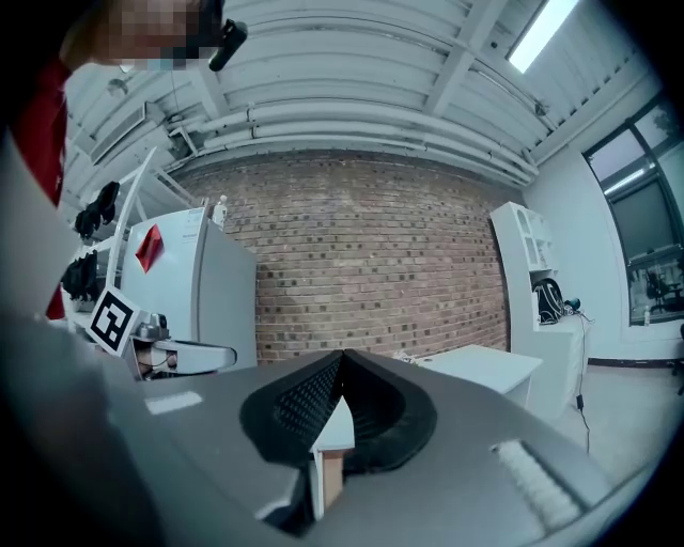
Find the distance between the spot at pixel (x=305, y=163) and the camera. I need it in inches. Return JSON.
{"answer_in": 47.8}
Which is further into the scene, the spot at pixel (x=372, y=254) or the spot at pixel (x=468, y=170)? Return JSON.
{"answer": "spot at pixel (x=468, y=170)"}
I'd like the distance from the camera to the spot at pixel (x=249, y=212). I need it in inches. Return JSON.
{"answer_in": 42.9}
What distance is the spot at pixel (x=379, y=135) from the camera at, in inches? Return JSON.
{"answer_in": 44.4}
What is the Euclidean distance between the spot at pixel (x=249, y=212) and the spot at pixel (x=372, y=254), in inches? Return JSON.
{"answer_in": 38.5}
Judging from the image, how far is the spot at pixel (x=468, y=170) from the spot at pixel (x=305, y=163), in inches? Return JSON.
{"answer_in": 71.1}
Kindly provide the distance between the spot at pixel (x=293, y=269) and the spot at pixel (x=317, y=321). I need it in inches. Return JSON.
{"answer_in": 14.5}
